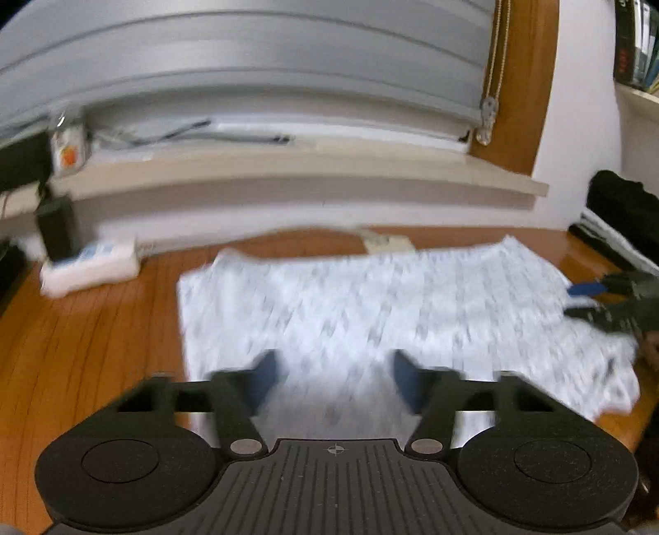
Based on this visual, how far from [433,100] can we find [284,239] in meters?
0.323

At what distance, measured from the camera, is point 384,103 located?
415 millimetres

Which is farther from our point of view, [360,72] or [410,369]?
[360,72]

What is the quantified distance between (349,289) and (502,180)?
1.084 feet

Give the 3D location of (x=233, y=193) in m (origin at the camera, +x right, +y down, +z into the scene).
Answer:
(-0.120, -0.104, 0.339)

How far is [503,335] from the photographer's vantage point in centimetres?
26.3

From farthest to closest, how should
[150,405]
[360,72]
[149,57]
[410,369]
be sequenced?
[360,72] → [149,57] → [410,369] → [150,405]

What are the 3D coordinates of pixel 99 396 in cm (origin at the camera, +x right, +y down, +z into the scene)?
(-16.7, 8.1, 16.1)

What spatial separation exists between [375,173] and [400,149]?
4.04 inches

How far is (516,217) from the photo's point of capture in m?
0.534

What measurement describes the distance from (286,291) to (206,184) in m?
0.172

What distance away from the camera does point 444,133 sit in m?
0.486

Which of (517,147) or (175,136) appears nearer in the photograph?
(175,136)

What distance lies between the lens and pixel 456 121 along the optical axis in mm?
472

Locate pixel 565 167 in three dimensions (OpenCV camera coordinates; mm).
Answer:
(504, -255, 512)

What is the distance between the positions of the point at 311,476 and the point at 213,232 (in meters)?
0.352

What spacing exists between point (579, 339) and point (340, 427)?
0.282 m

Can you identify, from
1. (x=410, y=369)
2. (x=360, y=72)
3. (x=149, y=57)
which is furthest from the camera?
(x=360, y=72)

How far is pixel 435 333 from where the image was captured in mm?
250

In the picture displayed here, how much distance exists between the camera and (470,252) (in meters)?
0.386

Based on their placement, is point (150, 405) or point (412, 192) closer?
point (150, 405)

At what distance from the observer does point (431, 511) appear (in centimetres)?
3.9

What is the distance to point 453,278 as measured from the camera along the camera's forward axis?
0.325 meters
